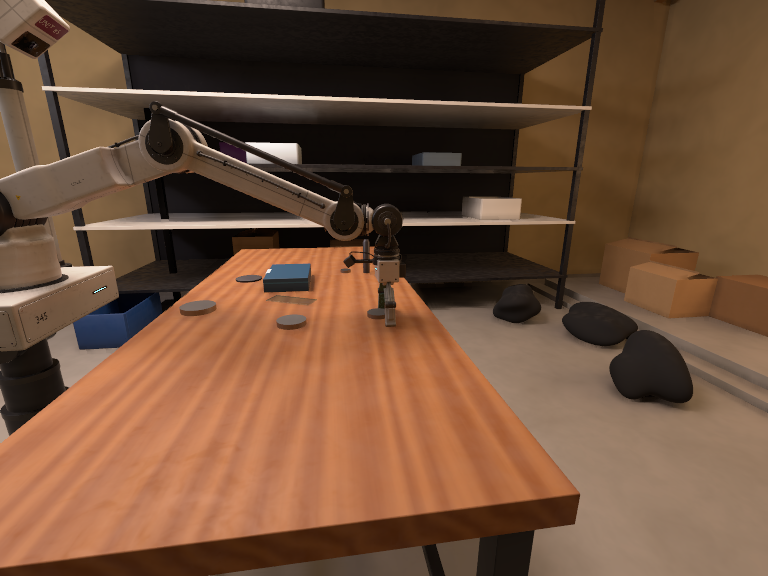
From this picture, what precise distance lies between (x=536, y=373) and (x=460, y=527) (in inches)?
81.15

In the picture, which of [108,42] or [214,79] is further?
[214,79]

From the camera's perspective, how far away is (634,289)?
3165 mm

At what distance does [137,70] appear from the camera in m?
3.42

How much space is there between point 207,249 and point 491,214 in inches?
114.08

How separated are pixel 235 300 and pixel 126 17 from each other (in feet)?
9.18

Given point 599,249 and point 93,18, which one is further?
point 599,249

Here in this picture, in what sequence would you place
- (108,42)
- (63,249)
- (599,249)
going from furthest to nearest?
(599,249) > (63,249) > (108,42)

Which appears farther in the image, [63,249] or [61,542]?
[63,249]

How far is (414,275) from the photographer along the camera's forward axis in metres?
3.30

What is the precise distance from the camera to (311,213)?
85.5 centimetres

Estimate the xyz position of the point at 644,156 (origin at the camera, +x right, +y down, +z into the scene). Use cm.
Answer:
(310.2, -156.6, 442.8)

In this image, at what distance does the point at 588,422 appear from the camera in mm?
1807

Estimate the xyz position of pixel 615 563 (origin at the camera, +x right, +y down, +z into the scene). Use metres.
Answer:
(0.708, 0.843, 1.138)

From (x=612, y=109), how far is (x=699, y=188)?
4.185ft

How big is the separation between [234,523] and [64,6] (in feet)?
11.54

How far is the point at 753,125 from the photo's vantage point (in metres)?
3.29

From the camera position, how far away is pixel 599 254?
472.9 centimetres

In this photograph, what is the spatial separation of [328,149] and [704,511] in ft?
12.38

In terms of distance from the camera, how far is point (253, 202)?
387.3cm

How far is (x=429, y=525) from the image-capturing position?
0.40m

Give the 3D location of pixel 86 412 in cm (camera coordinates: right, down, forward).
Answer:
(-45.3, 19.0, 56.7)

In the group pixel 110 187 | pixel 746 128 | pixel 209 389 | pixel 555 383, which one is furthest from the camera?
pixel 746 128
